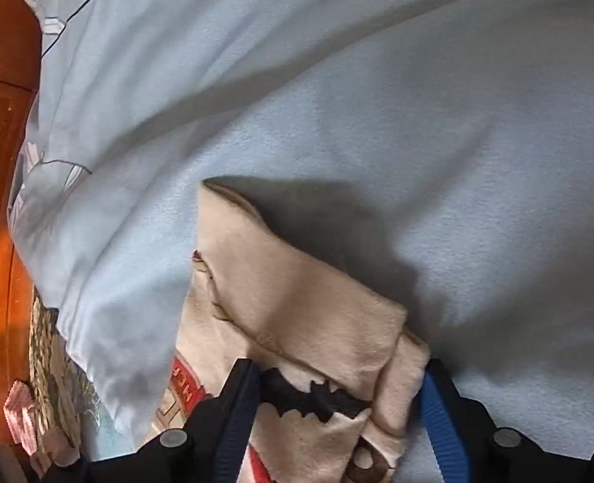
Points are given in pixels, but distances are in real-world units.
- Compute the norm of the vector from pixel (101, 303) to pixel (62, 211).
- 10.1 centimetres
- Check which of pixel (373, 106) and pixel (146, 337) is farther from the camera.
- pixel (146, 337)
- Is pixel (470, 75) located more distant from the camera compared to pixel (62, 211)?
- no
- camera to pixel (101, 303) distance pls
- 25.1 centimetres
